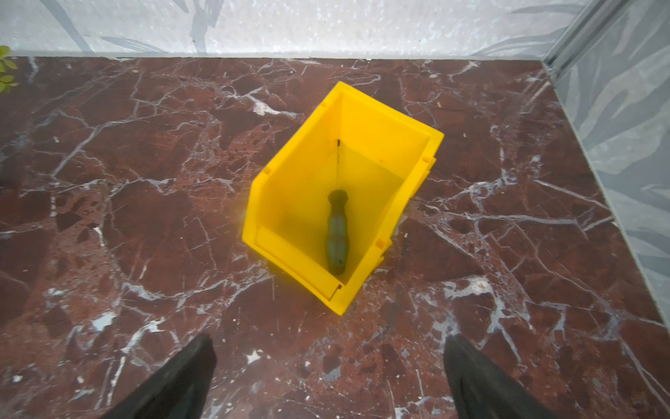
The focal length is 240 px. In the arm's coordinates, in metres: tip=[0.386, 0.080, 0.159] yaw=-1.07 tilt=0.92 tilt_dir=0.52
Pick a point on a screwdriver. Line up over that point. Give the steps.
Screwdriver: pixel (337, 232)
Spot straight below the gripper: (332, 338)
Offset right in the image ≈ 0.005 m
Offset up in the image ≈ 0.092 m
Image right, in the arm's axes = (cos(yaw), sin(yaw)) = (cos(-1.07), sin(-1.07)) = (0.480, -0.877)
Image up, in the arm's axes = (-sin(yaw), cos(yaw)) = (0.877, 0.480)
Move = offset right × image right + offset up × image up = 0.005 × (0.480, -0.877) + 0.092 × (0.877, 0.480) = (0.083, 0.040) m
Goal = tip + move = (0.386, 0.080) + (0.083, 0.040) = (0.469, 0.120) m
Distance to move = √(0.083² + 0.040²) = 0.092 m
Lined up before the move (within 0.02 m)? 0.092 ≥ 0.02, so no
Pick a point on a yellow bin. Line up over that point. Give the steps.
Yellow bin: pixel (289, 188)
Spot straight below the gripper: (332, 338)
Offset right in the image ≈ -0.048 m
Offset up in the image ≈ 0.139 m
Image right, in the arm's axes = (cos(yaw), sin(yaw)) = (cos(-1.07), sin(-1.07)) = (0.480, -0.877)
Image up, in the arm's axes = (-sin(yaw), cos(yaw)) = (0.877, 0.480)
Move = offset right × image right + offset up × image up = -0.048 × (0.480, -0.877) + 0.139 × (0.877, 0.480) = (0.099, 0.109) m
Goal = tip + move = (0.386, 0.080) + (0.099, 0.109) = (0.485, 0.189) m
Distance to move = √(0.099² + 0.109²) = 0.147 m
Lined up before the move (within 0.02 m)? 0.147 ≥ 0.02, so no
